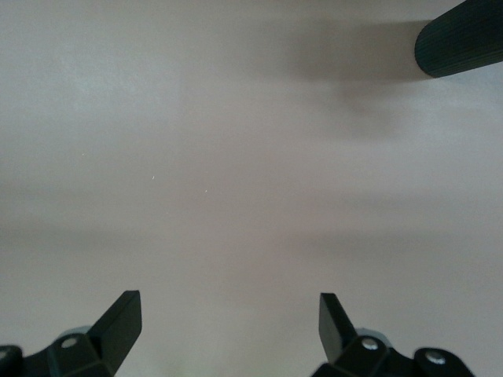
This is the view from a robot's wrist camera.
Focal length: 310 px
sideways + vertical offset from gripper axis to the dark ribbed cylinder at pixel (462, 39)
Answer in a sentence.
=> To line the gripper up with the dark ribbed cylinder at pixel (462, 39) in its own frame, it should move 28.8 cm right and 22.9 cm up.
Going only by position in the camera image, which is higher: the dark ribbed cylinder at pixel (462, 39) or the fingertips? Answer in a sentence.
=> The dark ribbed cylinder at pixel (462, 39) is higher in the camera image.
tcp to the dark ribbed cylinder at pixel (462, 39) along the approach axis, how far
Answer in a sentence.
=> In the gripper's forward direction, the gap from the tips to the dark ribbed cylinder at pixel (462, 39) measures 25.8 cm.
